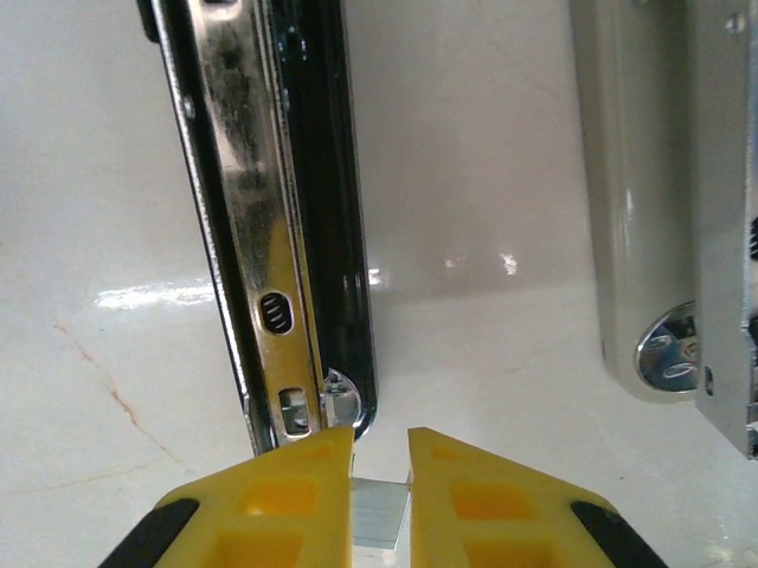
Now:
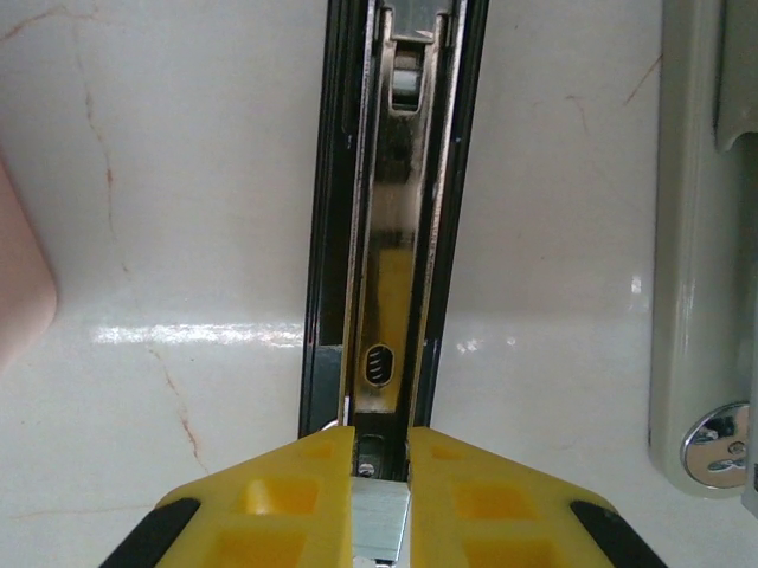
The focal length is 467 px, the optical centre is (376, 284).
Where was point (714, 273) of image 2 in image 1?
[650, 161]
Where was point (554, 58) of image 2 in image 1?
out of view
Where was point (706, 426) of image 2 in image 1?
[659, 330]
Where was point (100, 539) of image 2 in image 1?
[66, 511]
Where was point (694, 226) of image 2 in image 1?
[621, 107]
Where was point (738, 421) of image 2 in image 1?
[696, 321]
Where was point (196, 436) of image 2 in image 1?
[129, 404]
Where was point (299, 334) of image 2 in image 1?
[204, 288]
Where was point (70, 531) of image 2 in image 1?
[35, 508]
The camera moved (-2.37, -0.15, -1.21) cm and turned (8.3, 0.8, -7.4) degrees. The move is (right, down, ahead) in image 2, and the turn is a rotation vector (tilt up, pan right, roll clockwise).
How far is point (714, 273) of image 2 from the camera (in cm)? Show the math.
In image 1: (650, 161)
Lens distortion: small
Corrected for the turn = (650, 161) rotated by (-8.3, -0.8, 7.4) degrees = (644, 266)
Parallax in x = 644 - 714 = -70 px
Pixels from centre = 644 - 376 = 268 px
Depth = (focal length * move right - pixels from centre * move ahead) / parallax = (467 * (-2.37) - 268 * (-1.21)) / (-70) = (-1106.79 - (-324.28)) / (-70) = -782.51 / (-70) = 11.2 cm
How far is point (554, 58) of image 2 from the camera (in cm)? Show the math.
In image 1: out of view, so can't triangulate
Depth ~ 10.1 cm
